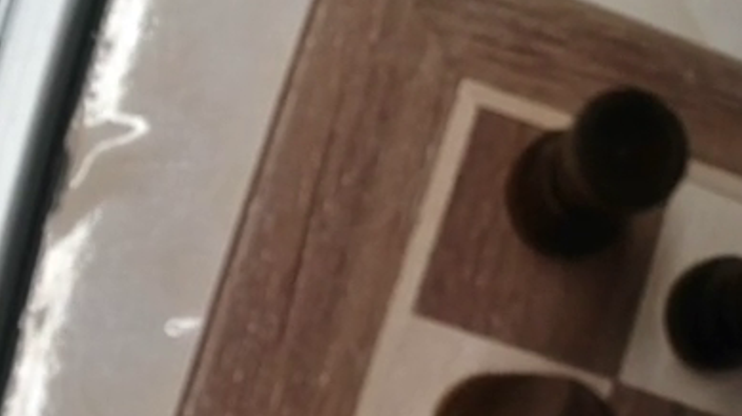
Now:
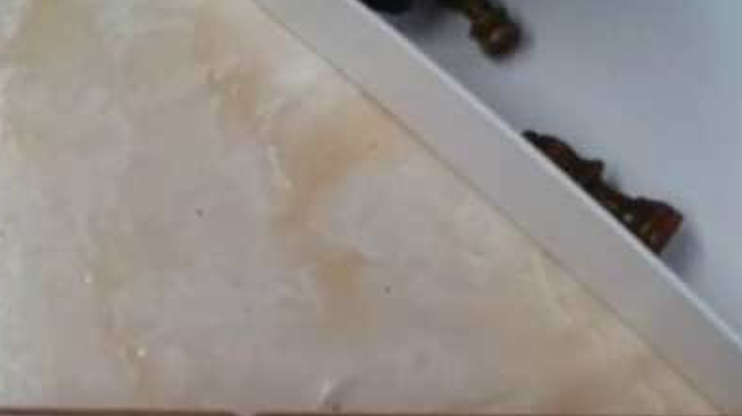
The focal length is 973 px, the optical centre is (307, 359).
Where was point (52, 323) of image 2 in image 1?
out of view
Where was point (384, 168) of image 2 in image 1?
out of view
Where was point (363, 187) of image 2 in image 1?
out of view
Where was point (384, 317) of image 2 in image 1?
out of view
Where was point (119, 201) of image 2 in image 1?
out of view
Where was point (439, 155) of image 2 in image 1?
out of view
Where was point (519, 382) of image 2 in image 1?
out of view
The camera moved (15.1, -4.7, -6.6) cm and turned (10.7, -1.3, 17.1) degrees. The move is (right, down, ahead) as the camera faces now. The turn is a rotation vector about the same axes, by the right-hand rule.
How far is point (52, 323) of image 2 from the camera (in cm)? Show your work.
In image 1: out of view, so can't triangulate
Depth ≈ 23.2 cm
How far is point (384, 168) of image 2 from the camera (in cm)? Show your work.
In image 1: out of view, so can't triangulate
Depth ≈ 23.6 cm
